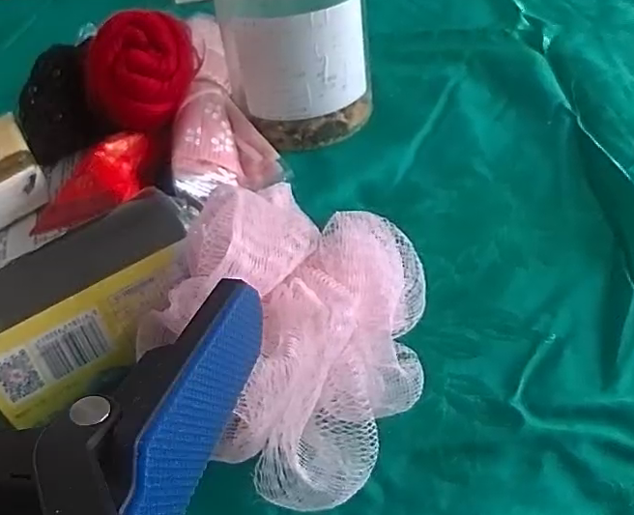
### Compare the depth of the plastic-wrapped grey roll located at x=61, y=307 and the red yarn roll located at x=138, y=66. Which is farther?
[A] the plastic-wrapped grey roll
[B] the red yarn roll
[B]

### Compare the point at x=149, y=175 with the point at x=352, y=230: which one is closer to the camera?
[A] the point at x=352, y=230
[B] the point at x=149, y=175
[A]

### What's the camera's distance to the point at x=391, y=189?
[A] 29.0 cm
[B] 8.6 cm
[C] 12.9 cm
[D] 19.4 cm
[A]

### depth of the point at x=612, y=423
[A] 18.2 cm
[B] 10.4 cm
[A]

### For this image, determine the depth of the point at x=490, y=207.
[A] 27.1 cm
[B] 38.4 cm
[A]

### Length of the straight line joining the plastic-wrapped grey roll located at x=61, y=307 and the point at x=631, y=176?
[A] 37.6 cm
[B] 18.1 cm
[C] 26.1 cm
[C]

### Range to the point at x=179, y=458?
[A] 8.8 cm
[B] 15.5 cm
[A]

